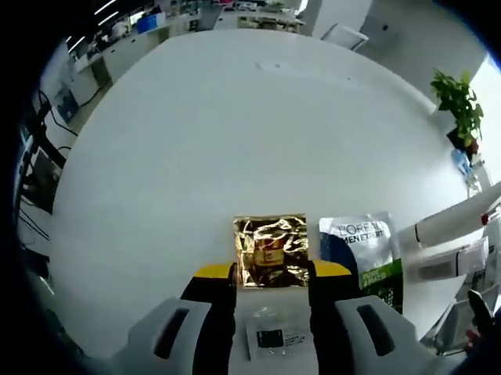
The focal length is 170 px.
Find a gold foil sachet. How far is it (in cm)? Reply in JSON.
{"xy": [270, 242], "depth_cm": 12.9}
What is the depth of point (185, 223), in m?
0.141
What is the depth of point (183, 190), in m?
0.155
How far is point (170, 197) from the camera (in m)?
0.149
